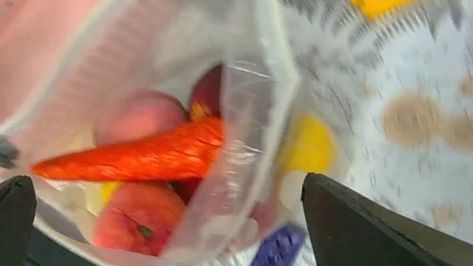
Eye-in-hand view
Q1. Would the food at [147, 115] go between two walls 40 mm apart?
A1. yes

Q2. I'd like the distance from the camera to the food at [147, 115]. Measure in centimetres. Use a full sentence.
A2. The range from the camera to the food at [147, 115] is 31.1 cm.

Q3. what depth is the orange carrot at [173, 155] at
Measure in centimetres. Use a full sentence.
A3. The z-distance from the camera to the orange carrot at [173, 155] is 28.7 cm.

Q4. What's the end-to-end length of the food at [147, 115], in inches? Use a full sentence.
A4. The estimated length of the food at [147, 115] is 2.3 in.

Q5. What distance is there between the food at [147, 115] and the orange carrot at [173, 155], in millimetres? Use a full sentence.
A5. The orange carrot at [173, 155] lies at a distance from the food at [147, 115] of about 38 mm.

